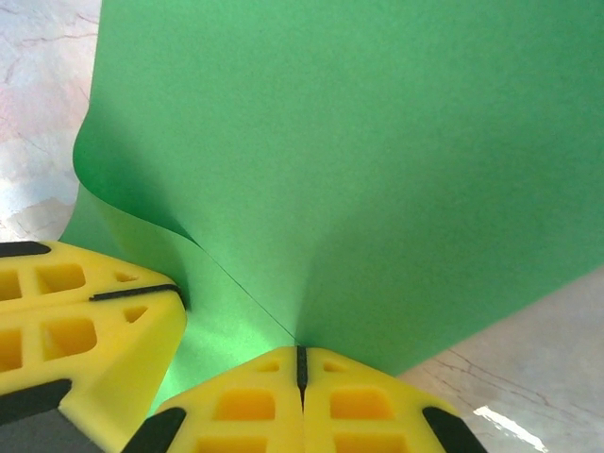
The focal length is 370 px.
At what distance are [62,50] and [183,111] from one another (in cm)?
4.0

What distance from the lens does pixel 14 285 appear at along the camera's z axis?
3.63 inches

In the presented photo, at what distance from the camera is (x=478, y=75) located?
49mm

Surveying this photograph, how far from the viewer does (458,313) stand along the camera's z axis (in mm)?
66

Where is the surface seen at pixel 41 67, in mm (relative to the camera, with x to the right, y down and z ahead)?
(-68, -42, 97)

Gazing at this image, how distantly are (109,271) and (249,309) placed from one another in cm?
4.0

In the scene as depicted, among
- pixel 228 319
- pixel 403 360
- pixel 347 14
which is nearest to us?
pixel 347 14

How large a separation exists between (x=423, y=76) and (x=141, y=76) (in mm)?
60

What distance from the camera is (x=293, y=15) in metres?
0.058

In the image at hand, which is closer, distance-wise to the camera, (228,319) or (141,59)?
(141,59)

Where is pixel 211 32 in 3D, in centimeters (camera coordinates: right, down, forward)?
(-1.6, -3.5, 6.7)

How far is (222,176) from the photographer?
8.1cm

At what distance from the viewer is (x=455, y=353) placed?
2.77 inches

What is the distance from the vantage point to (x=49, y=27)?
0.291ft

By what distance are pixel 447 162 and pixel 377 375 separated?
0.044 m

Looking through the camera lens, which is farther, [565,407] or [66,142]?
[66,142]

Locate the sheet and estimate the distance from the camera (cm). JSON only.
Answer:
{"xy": [359, 142], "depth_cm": 6.2}

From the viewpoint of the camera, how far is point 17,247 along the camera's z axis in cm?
9.7
